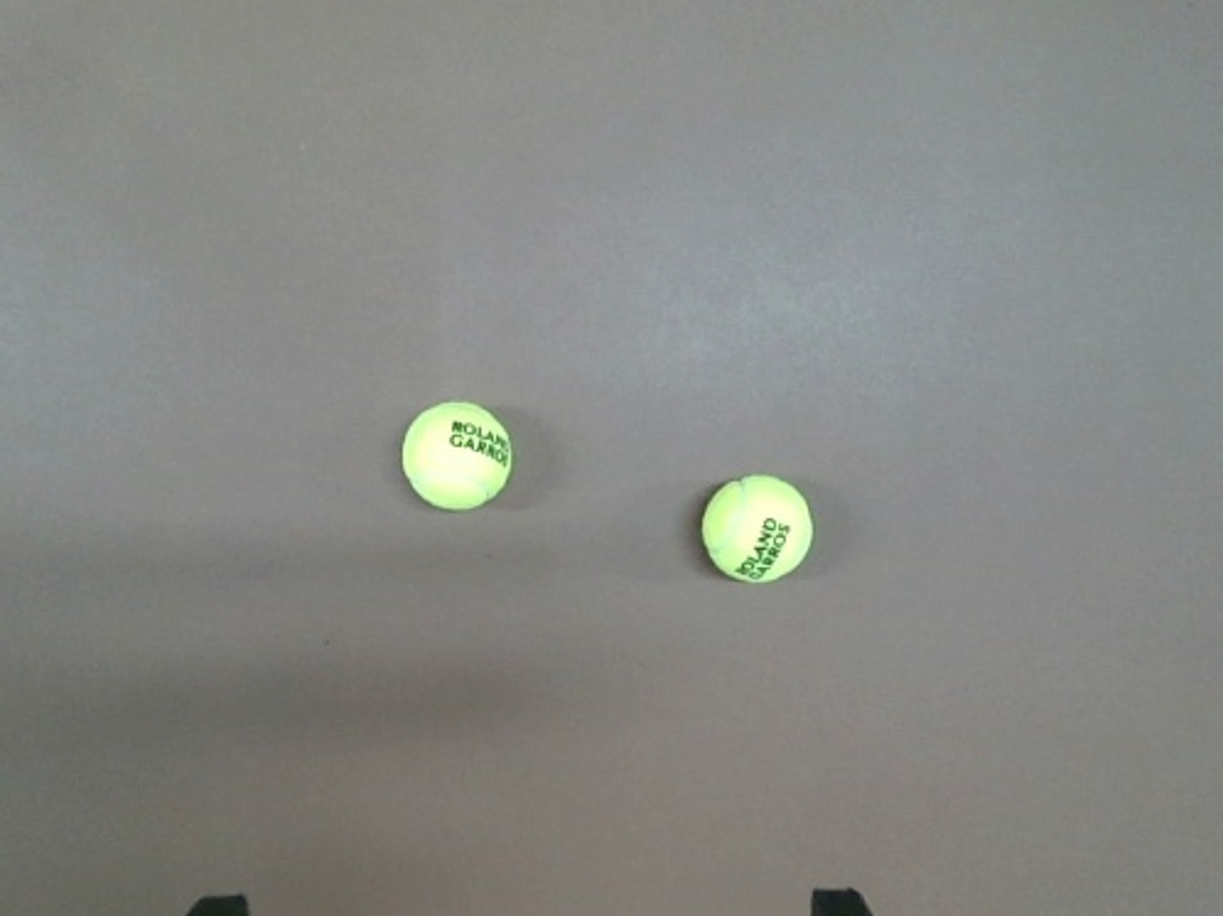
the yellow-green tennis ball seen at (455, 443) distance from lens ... 58 cm
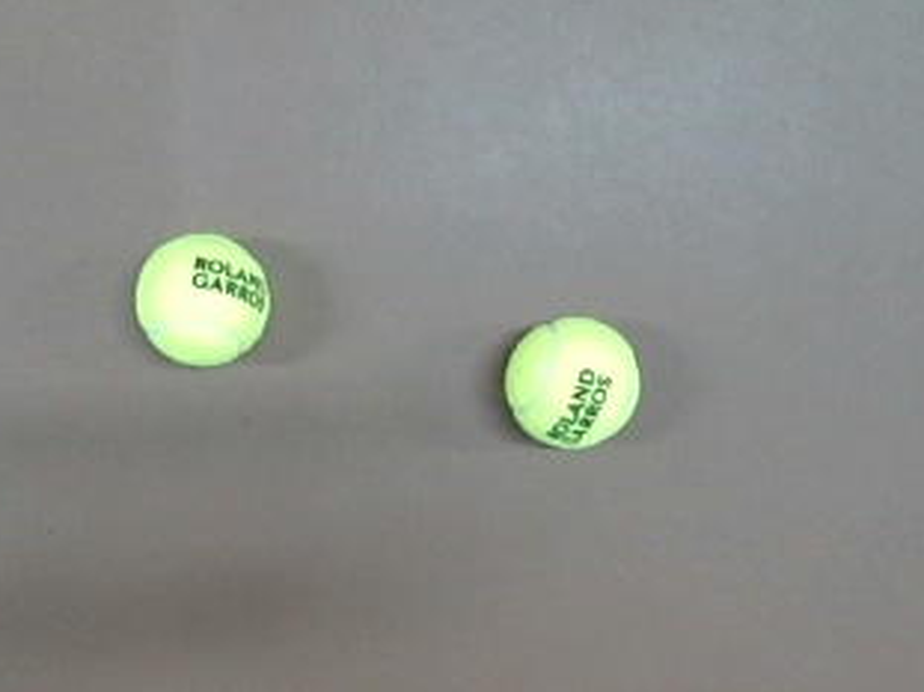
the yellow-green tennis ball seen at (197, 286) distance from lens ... 57 cm
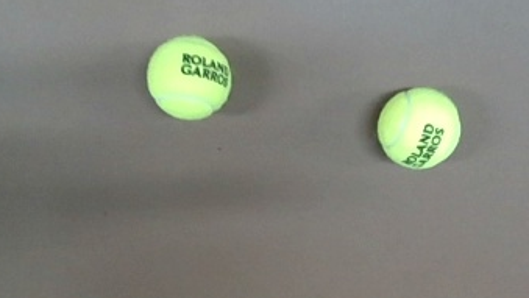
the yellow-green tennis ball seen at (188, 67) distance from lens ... 47 cm
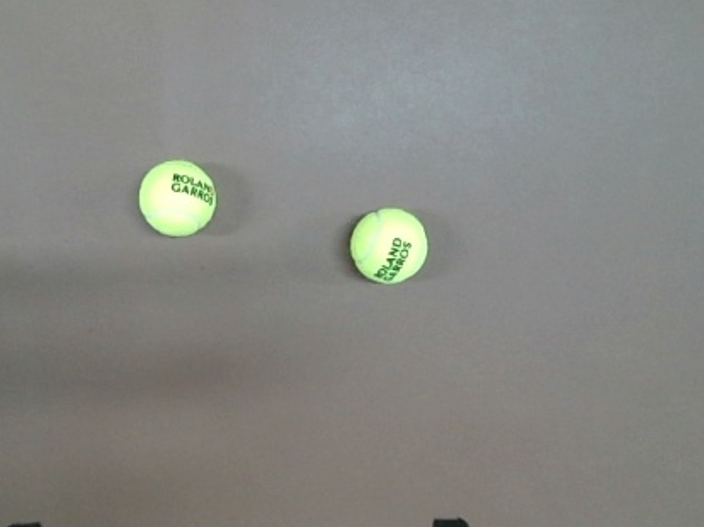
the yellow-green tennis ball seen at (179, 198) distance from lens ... 57 cm
